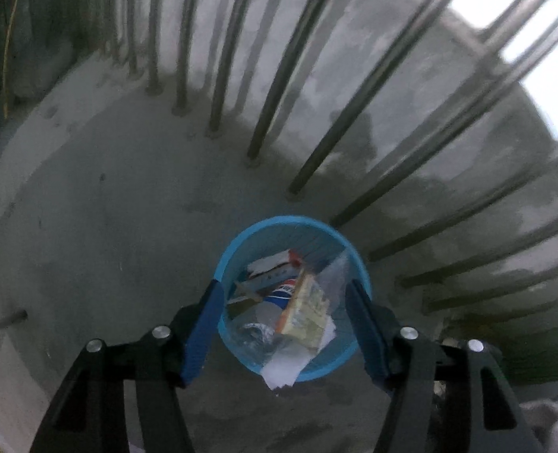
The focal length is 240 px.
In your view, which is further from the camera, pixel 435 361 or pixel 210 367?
pixel 210 367

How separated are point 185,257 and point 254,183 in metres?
0.267

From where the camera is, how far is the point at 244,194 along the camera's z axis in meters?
0.627

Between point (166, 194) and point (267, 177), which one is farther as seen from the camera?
point (267, 177)

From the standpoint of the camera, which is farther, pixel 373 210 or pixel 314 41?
pixel 373 210

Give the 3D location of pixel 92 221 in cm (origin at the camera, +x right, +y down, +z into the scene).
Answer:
(-45.9, -1.1, 46.8)

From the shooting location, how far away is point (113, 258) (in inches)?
18.15

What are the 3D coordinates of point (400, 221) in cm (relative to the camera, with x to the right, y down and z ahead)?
(36.6, -1.5, 66.6)

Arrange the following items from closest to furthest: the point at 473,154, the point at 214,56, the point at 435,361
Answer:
the point at 435,361 < the point at 473,154 < the point at 214,56

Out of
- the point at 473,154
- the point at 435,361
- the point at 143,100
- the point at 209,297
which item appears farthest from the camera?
the point at 143,100

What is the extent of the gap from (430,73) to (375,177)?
1.101 ft

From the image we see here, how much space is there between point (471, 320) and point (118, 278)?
109.0 centimetres

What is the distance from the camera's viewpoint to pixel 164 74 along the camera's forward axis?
700mm

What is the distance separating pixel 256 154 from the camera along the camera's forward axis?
2.084ft

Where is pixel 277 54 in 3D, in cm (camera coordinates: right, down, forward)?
(-0.5, -41.4, 47.7)

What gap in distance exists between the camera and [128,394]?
1.171ft

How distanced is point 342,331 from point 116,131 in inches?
30.85

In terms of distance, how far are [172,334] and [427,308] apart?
0.830 m

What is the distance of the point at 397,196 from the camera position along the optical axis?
0.606 metres

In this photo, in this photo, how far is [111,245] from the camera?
46.9 cm

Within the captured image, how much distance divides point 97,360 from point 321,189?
697 mm

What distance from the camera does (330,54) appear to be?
41.7 centimetres

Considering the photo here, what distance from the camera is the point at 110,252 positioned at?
46.3 centimetres
